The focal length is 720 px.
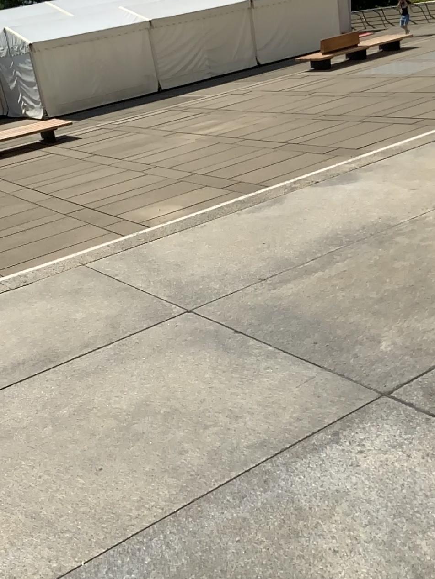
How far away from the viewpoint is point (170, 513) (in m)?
2.27

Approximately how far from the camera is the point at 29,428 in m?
2.93

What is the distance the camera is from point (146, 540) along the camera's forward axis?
2.16 metres

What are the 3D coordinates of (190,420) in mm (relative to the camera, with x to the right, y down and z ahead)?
(-102, 508, 2775)

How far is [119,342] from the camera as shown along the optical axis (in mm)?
3607

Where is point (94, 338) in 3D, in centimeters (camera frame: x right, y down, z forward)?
(-63, 26, 372)

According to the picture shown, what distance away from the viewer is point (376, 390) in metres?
2.74

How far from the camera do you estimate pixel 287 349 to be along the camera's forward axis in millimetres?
3157

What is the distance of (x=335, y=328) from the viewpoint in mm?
3231

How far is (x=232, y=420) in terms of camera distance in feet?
8.93

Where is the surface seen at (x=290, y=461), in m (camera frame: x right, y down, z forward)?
(0.24, 0.58, 2.43)

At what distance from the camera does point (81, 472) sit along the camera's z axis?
2.57 m
